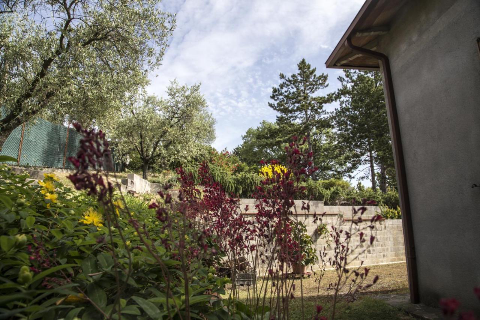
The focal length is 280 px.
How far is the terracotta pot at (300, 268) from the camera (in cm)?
744.5
